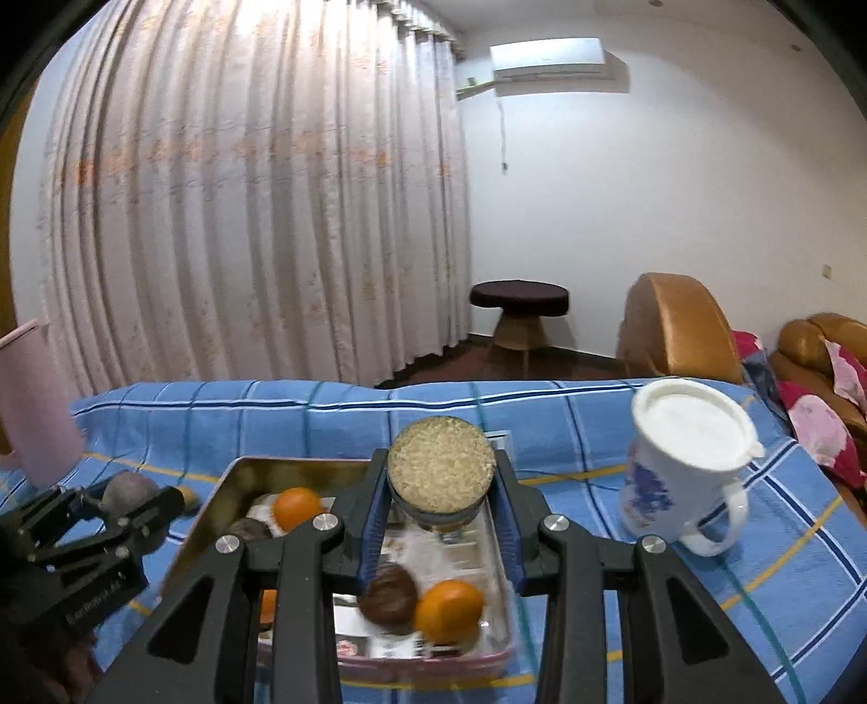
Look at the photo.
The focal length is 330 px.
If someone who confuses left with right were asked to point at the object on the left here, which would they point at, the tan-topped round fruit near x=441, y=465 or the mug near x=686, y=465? The mug
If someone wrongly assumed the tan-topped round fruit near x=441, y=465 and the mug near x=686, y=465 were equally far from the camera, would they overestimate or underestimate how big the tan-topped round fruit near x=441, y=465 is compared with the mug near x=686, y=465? Overestimate
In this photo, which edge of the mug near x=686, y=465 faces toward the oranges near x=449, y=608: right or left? Left
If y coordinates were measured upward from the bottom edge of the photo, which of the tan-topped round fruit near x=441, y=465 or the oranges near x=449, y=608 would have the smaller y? The oranges
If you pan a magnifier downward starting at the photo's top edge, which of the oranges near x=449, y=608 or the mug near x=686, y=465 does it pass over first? The mug
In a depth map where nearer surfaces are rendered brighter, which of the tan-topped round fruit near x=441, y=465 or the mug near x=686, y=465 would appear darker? The mug
